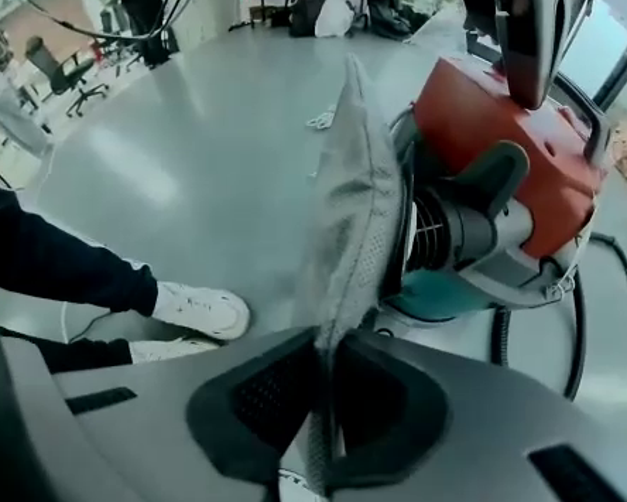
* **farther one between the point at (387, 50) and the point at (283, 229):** The point at (387, 50).
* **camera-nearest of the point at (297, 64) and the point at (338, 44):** The point at (297, 64).
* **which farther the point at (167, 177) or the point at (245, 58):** The point at (245, 58).
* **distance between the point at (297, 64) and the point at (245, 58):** 41 centimeters.
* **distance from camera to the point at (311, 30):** 121 centimeters.
